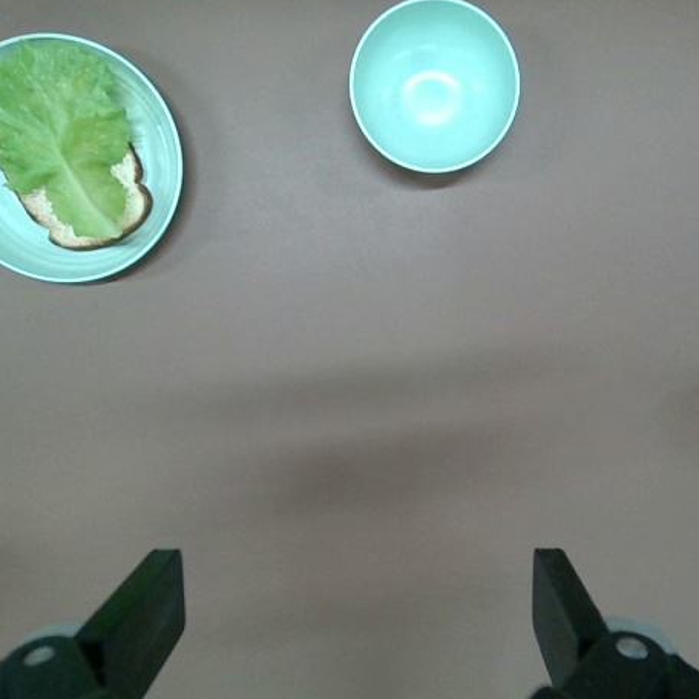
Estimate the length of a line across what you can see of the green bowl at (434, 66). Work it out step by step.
Physical size ≈ 13.6 cm
Edge pixels: (350, 84), (518, 84)
Apparent size = 518 - 350 = 168 px
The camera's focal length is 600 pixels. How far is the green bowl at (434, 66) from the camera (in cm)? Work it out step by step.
Depth = focal length × physical size / apparent size = 600 × 13.6 / 168 = 48.6 cm
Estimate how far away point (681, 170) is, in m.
0.540
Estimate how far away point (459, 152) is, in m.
0.506
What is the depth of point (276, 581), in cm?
57.4
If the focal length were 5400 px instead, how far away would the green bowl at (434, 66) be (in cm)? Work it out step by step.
Depth = focal length × physical size / apparent size = 5400 × 13.6 / 168 = 437.1 cm
